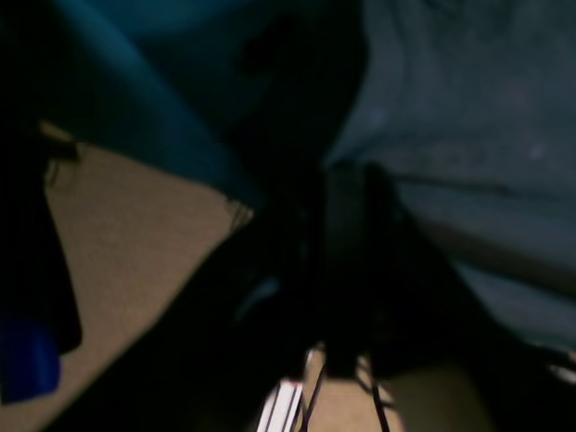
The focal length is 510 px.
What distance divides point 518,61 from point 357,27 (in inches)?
2.10

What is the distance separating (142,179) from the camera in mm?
884

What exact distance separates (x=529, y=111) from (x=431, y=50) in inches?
1.51

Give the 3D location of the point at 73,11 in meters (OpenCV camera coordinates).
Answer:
(-0.054, -0.052, 0.137)

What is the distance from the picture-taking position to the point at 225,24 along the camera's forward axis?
0.150 metres

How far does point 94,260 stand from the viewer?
87.8cm

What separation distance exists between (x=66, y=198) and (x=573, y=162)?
845 mm

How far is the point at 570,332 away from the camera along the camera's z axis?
160mm

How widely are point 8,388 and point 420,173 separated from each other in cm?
16.2

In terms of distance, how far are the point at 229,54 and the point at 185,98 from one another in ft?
0.060

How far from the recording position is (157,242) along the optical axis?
893 millimetres

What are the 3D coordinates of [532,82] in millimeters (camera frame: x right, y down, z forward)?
(78, -43, 156)

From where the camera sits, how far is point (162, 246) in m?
0.895

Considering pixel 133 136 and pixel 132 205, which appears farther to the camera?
pixel 132 205

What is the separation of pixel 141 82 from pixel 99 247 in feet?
2.609

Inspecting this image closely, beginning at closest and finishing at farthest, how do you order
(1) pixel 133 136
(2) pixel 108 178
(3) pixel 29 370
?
(1) pixel 133 136 < (3) pixel 29 370 < (2) pixel 108 178

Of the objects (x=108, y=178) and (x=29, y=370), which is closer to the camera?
(x=29, y=370)

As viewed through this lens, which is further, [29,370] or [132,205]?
[132,205]

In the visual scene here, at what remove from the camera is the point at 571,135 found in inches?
6.25

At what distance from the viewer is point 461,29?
0.150m

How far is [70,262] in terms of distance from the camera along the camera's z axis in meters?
0.871

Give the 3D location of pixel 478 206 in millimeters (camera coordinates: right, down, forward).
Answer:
(58, -3, 149)

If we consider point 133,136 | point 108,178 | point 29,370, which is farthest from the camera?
point 108,178
